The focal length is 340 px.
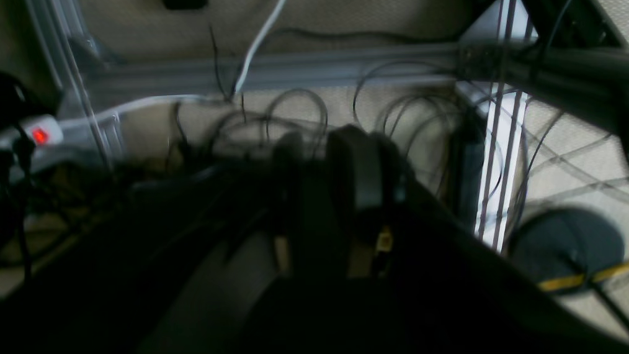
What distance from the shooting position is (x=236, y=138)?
29.99 inches

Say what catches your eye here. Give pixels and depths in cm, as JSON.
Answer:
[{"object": "power strip", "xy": [52, 128], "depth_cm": 61.2}]

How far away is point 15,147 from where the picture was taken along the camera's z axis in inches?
21.56

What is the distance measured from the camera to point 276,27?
0.646m

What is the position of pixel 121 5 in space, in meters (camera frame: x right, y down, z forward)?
(-0.384, -0.343, 0.686)

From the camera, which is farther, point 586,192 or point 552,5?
point 586,192

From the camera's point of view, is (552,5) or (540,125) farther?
(540,125)

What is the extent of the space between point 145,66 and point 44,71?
27.0 centimetres

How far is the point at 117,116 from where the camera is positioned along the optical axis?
763 mm

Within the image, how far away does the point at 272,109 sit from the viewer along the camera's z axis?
0.721m

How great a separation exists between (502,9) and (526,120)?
22.9 cm

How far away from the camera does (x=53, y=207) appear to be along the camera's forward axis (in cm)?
67.6

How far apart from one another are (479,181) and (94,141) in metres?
0.789

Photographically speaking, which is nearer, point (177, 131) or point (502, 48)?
point (502, 48)

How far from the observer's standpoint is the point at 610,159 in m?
0.629

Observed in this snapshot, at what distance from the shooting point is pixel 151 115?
0.772 m

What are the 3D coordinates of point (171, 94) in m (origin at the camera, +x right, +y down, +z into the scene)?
(-0.282, -0.164, 0.680)

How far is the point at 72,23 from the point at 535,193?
0.995 meters
